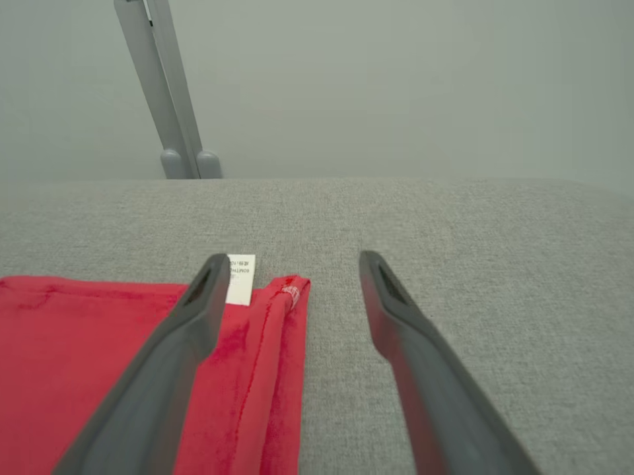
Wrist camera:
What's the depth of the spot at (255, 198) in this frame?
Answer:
About 27 cm
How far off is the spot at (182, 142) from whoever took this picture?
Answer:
About 56 cm
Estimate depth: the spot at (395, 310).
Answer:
About 9 cm
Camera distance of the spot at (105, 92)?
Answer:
About 49 cm
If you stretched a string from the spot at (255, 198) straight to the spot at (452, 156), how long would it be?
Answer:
About 43 cm
